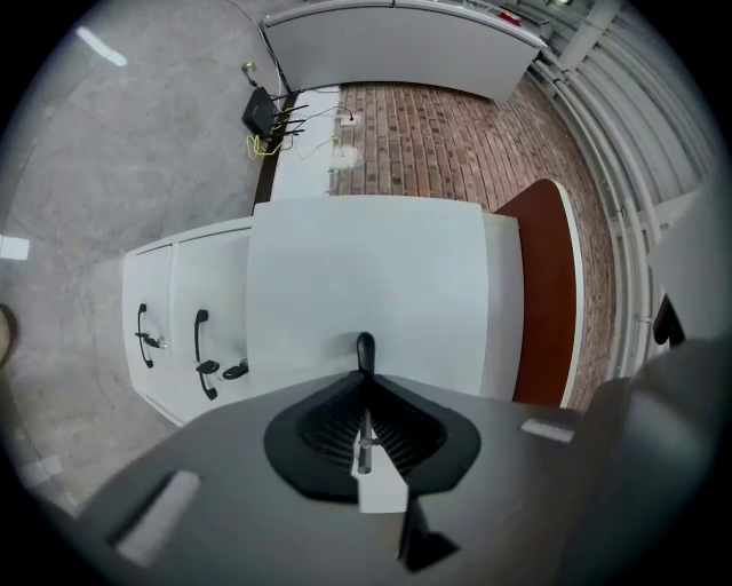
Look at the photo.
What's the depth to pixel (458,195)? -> 69.8 cm.
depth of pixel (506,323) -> 14.3 cm.
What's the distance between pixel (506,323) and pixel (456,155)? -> 99.8 cm.
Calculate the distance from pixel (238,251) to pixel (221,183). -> 62.6 cm.
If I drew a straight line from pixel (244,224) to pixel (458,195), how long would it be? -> 87.1 cm.
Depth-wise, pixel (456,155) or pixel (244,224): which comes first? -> Pixel (244,224).
